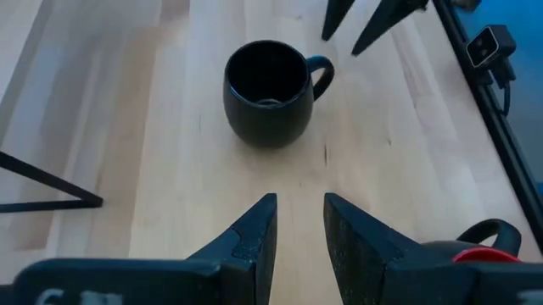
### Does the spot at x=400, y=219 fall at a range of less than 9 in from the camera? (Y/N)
N

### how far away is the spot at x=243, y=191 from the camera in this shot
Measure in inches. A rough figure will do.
about 13 in

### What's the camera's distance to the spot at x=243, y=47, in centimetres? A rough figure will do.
about 28 cm

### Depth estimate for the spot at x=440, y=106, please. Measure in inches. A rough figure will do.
about 15 in

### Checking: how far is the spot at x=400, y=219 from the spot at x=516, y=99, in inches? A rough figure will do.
about 10 in

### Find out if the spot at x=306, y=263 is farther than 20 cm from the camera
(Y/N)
Y

